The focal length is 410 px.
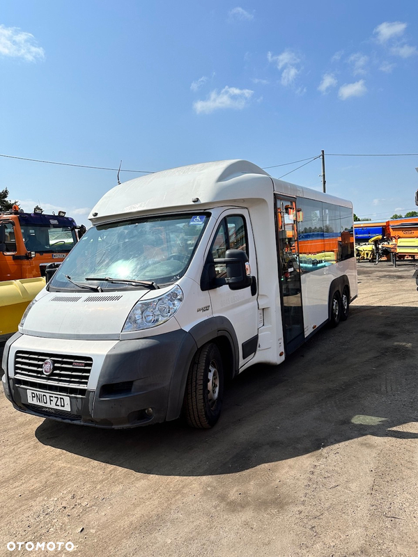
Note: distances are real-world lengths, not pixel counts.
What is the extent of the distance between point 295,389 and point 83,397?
9.46ft

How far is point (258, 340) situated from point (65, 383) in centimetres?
246

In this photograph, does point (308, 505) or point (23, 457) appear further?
point (23, 457)

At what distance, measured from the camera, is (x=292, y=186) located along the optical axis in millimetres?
6227

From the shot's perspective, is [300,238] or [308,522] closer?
[308,522]

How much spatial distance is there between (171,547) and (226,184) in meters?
3.36

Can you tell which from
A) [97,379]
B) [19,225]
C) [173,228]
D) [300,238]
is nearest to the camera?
[97,379]

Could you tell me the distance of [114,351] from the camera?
3.40 meters

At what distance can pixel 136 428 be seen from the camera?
4.30 metres

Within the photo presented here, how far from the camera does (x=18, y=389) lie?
3.79 m

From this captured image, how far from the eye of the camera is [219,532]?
2.73m

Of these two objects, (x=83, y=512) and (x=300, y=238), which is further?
(x=300, y=238)

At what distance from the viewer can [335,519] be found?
2797 mm

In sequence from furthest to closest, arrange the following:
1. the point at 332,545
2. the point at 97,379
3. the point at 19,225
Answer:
the point at 19,225
the point at 97,379
the point at 332,545

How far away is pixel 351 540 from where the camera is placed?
8.49 feet

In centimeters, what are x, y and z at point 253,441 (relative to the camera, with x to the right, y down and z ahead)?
(42, 154, 389)

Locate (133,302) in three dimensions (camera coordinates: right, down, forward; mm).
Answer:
(-665, 211, 3623)

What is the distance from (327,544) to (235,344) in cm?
218

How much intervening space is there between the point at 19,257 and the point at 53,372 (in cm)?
684

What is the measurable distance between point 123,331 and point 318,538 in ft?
6.75

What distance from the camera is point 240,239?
484 centimetres

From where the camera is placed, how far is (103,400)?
3.35 metres

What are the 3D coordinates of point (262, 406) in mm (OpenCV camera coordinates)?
(612, 1475, 4727)
